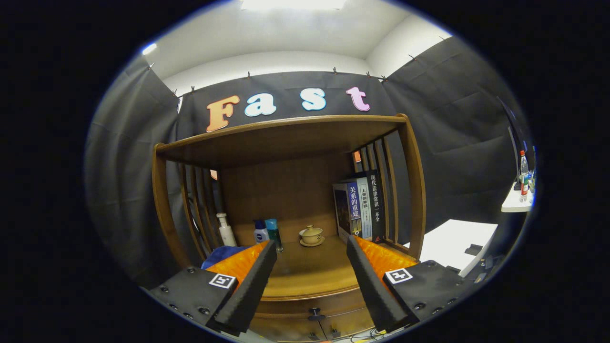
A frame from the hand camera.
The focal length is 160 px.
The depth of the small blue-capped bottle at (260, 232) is 0.511 m.
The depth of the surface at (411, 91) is 1.023 m.
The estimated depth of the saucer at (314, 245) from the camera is 0.531 m.
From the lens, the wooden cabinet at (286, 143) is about 0.400 m away.
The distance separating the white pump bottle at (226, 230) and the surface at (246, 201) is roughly 0.173 m.
